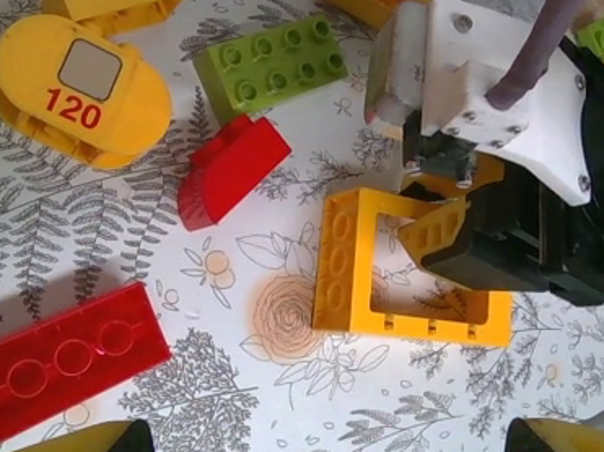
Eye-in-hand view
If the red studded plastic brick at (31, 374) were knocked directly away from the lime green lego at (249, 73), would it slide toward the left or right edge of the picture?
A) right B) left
B)
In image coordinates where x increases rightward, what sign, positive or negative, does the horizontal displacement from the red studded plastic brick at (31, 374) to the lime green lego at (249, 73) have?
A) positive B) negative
A)
